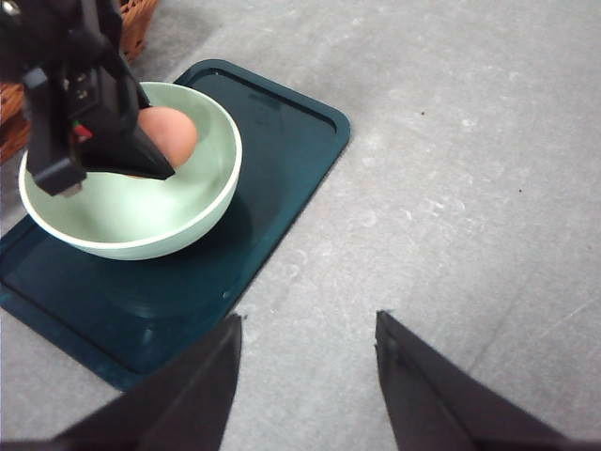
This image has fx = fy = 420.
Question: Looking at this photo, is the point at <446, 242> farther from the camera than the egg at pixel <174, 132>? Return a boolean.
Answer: True

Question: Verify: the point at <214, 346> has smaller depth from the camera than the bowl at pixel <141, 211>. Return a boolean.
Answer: True

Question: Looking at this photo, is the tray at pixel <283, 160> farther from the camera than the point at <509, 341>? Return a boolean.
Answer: True

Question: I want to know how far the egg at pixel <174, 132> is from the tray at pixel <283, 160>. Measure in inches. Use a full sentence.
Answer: The segment joining the egg at pixel <174, 132> and the tray at pixel <283, 160> has a length of 4.3 in.

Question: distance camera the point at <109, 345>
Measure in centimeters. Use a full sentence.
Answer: Relative to the camera, the point at <109, 345> sits at a depth of 26.6 cm.

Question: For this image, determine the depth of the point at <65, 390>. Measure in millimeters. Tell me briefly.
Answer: The point at <65, 390> is at a depth of 254 mm.

